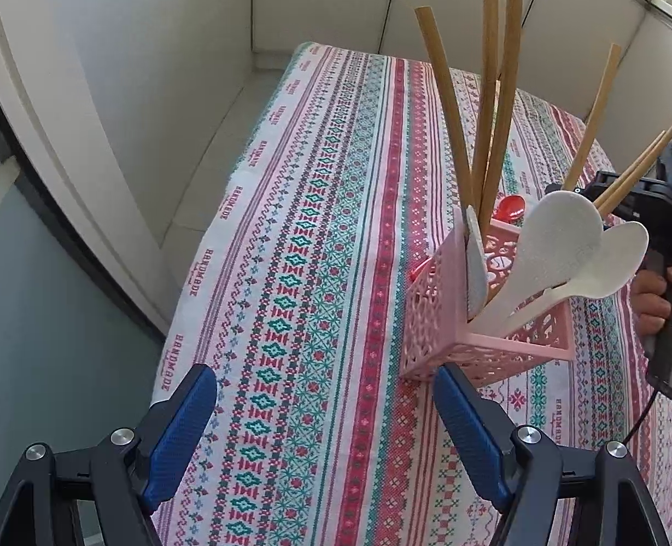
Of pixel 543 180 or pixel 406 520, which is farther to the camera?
pixel 543 180

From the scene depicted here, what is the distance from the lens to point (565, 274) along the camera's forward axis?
0.156 m

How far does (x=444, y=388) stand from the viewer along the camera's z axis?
4.05 inches

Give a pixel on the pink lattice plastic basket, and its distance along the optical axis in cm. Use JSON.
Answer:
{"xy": [439, 326], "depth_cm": 16.9}

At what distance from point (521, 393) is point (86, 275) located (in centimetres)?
38.9

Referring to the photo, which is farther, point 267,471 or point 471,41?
point 471,41

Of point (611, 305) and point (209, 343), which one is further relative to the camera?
point (611, 305)

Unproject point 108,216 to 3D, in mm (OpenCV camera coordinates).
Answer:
(-194, -49, 239)

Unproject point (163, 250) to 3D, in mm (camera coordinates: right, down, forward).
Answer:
(-344, -45, 610)

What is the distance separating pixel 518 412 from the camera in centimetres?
22.3

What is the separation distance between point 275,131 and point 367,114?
117mm

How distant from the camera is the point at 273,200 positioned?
0.288 m

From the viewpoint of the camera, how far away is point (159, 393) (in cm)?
19.5

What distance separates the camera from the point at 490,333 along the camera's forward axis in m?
0.180

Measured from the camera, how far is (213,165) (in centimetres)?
72.9

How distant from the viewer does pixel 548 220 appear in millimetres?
155

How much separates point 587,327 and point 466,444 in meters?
0.288

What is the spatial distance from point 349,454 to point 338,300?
0.110 metres
